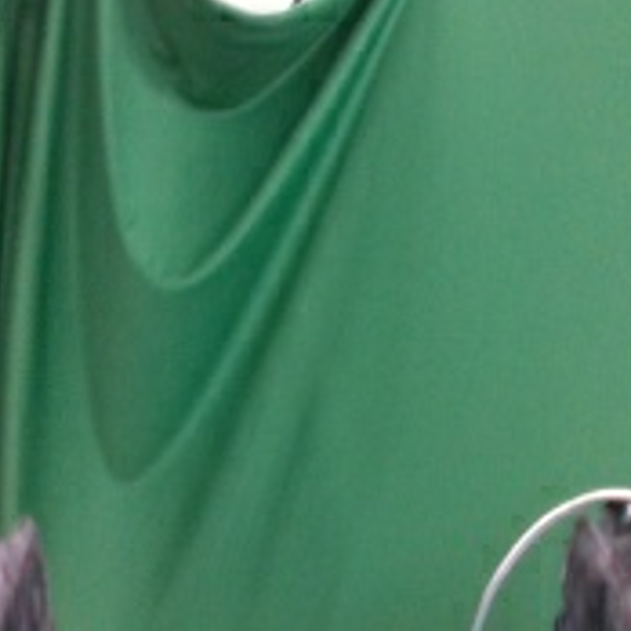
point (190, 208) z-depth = 109 cm
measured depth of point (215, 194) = 110 cm
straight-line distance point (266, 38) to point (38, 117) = 43 cm
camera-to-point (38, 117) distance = 103 cm
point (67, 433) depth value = 111 cm
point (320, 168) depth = 105 cm
